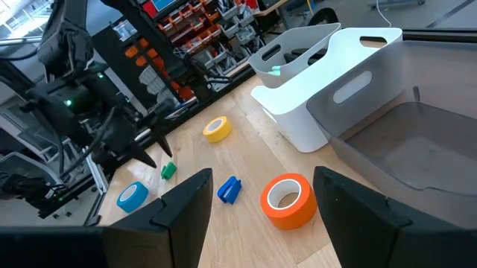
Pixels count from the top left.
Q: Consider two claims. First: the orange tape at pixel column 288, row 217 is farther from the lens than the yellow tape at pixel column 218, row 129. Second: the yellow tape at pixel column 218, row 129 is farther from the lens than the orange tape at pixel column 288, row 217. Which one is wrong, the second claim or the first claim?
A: The first claim.
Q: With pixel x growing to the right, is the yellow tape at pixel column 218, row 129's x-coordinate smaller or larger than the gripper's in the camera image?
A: Smaller.
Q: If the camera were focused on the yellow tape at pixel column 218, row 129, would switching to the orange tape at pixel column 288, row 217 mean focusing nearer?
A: Yes.
